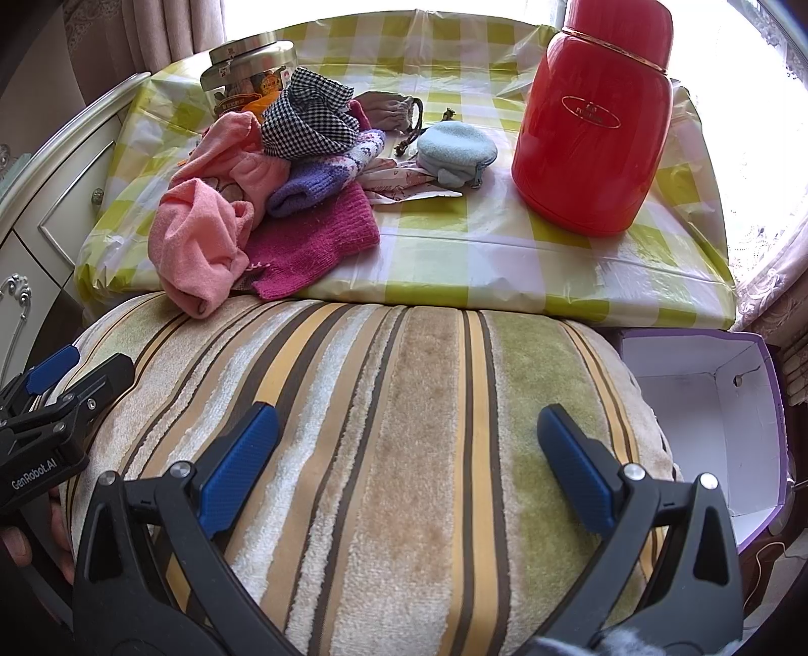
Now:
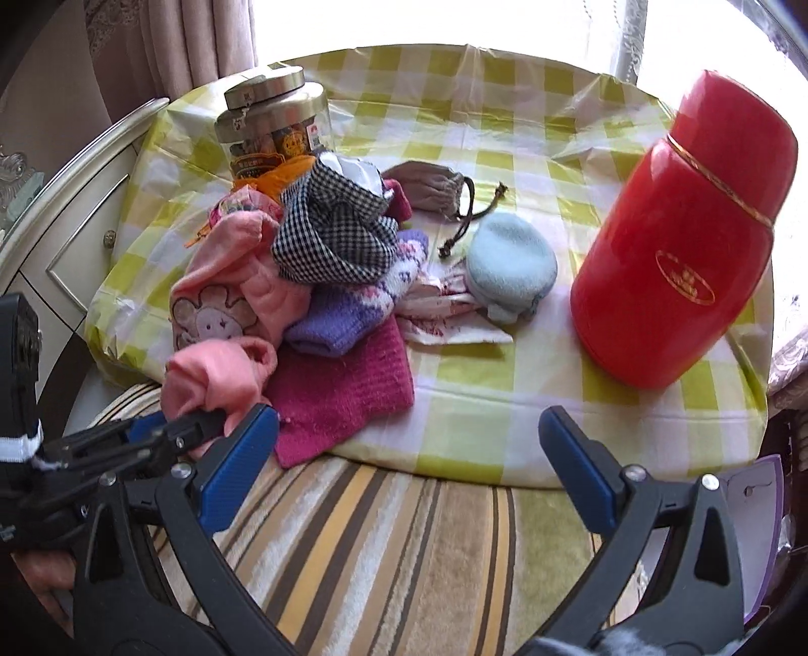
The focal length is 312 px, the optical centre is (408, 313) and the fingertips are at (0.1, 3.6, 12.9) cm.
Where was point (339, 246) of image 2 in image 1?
[313, 124]
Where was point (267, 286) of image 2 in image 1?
[254, 163]
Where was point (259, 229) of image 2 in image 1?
[249, 122]
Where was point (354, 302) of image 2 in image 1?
[325, 166]
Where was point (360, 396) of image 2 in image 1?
[332, 237]
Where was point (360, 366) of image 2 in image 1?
[331, 217]
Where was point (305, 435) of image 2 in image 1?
[283, 278]
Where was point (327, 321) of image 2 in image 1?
[303, 178]
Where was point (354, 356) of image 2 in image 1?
[325, 211]
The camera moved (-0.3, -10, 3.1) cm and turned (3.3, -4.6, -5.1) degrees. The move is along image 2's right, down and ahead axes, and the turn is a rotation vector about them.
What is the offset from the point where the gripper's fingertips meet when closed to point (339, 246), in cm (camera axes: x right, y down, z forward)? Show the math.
Match in image 1: (313, 124)
Lens distortion: too large to triangulate
Depth ≈ 18.8 cm
Right of the camera ≈ -4.3 cm
Down from the camera ≈ -4.2 cm
Offset = (right, down, depth) - fingertips = (-4.3, -4.2, 18.8) - (0.1, 3.6, 12.9) = (-4.4, -7.8, 5.9) cm
Between the fingers? no
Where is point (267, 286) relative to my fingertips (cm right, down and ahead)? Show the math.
Match in image 1: (254, 163)
Lens distortion: too large to triangulate
Depth ≈ 19.3 cm
Right of the camera ≈ -9.5 cm
Down from the camera ≈ -1.8 cm
Offset = (right, down, depth) - fingertips = (-9.5, -1.8, 19.3) - (0.1, 3.6, 12.9) = (-9.6, -5.4, 6.4) cm
Between the fingers? no
